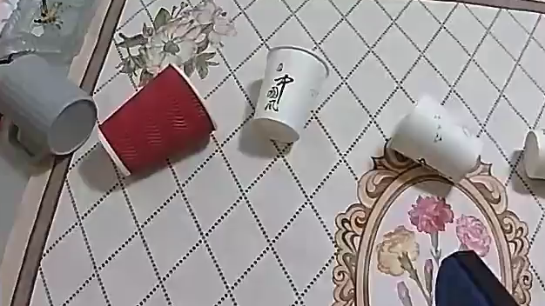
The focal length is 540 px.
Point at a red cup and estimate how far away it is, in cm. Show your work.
Location: (155, 120)
Edge pixels: (111, 157), (199, 96)
Size in the image = √((199 - 111)² + (157 - 96)²) = 107 px
True size ≈ 11.3 cm
Distance = focal length · true size / size in the image = 540 · 11.3 / 107 = 57.0 cm
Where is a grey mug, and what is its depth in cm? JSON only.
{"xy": [44, 104], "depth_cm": 56.7}
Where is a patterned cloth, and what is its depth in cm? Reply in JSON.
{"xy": [210, 291], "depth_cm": 50.5}
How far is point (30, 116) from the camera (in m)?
0.572
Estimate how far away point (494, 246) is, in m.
0.496
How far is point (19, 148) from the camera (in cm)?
63.3
